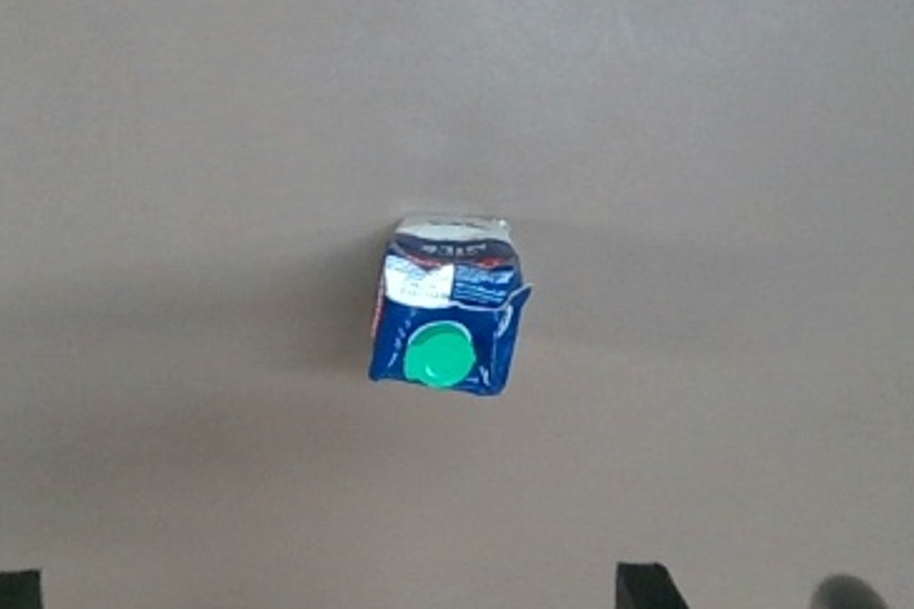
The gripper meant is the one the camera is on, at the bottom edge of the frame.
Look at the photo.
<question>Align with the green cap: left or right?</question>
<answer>right</answer>
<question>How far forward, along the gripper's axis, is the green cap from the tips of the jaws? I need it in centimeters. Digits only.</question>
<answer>30.1</answer>
